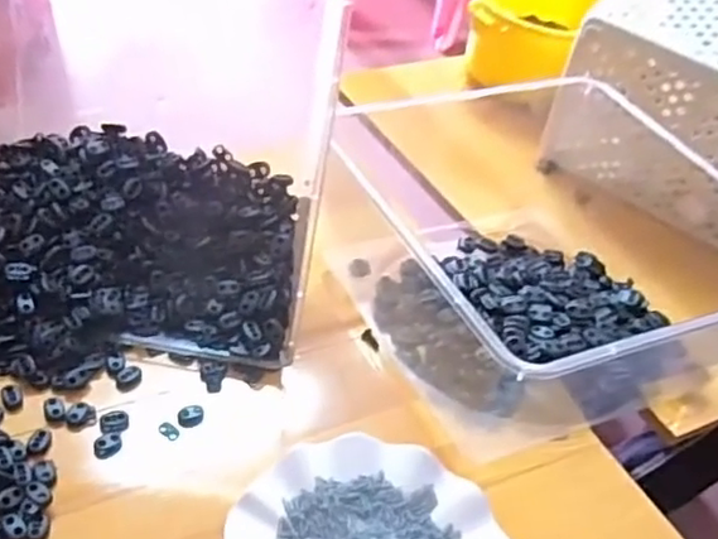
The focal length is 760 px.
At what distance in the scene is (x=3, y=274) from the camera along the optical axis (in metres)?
0.587

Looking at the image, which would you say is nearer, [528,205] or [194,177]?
[194,177]

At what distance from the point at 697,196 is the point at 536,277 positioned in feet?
0.733

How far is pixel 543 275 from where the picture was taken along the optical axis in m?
0.725

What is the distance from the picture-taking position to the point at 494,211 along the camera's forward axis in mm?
852

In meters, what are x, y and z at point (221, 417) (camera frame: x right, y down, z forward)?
(-0.110, 0.118, 0.579)

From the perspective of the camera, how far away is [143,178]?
65.8cm

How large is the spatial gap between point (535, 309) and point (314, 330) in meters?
0.194

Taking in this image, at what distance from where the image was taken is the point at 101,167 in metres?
0.650

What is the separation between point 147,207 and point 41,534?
29.4 centimetres

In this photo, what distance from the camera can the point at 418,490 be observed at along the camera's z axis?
531mm

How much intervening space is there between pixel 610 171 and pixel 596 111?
0.065 m

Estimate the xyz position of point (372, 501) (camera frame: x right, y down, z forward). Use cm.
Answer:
(0.9, 16.6, 52.3)

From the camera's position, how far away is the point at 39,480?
1.607ft

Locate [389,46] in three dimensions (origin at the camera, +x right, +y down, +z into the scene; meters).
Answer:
(0.069, -0.609, 2.287)

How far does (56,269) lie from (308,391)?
23.0 cm

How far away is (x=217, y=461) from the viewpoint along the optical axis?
55.4cm

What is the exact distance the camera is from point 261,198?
0.672 m

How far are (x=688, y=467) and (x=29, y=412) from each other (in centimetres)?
91.4
